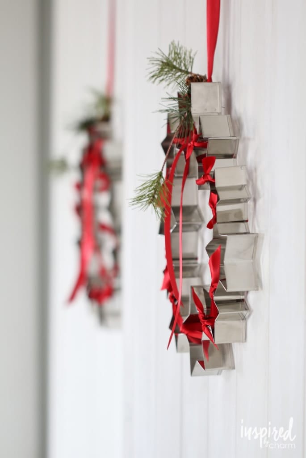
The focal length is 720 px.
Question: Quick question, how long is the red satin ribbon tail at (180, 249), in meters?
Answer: 0.187 m.

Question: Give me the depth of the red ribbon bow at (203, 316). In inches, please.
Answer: 27.1 in.

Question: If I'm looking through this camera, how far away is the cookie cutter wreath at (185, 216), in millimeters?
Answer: 760 mm.

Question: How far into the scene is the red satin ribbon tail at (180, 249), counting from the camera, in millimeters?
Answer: 694 mm.

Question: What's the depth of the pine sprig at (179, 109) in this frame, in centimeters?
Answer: 72.3 cm.

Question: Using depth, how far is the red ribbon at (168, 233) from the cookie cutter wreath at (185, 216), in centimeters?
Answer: 5.7 cm.

